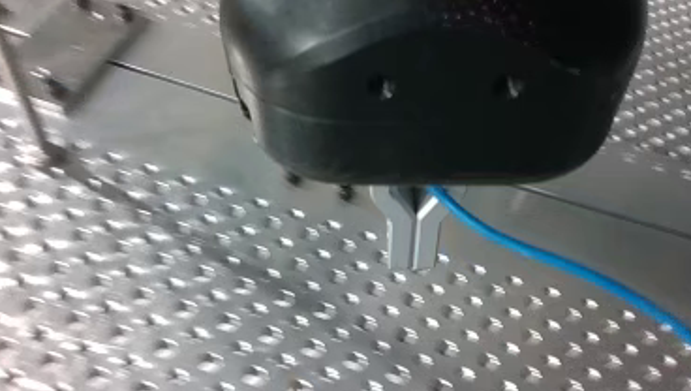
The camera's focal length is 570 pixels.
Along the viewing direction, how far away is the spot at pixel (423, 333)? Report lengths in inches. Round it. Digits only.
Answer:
11
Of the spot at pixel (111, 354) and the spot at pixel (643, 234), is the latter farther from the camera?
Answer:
Yes
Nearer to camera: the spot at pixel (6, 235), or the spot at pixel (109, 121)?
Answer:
spot at pixel (6, 235)
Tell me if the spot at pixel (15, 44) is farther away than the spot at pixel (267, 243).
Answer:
Yes
